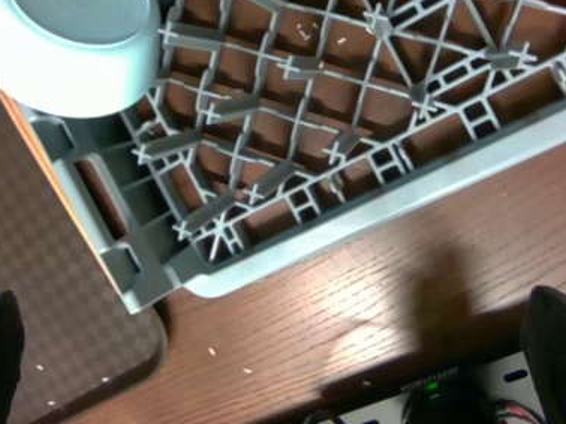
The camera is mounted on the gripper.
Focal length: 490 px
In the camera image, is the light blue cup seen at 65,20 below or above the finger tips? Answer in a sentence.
The light blue cup seen at 65,20 appears above the finger tips in the camera image.
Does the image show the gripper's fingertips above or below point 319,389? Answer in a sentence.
The gripper's fingertips appear above point 319,389 in the image.
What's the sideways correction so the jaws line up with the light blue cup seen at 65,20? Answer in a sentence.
The arm's lateral step to align the jaws with the light blue cup seen at 65,20 is 12.1 cm left.
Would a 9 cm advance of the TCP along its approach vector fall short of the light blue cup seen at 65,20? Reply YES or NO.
YES
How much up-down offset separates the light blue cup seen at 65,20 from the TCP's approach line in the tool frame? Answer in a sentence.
Looking through the wrist camera, the vertical separation between the gripper's forward line and the light blue cup seen at 65,20 is 2.5 cm up.
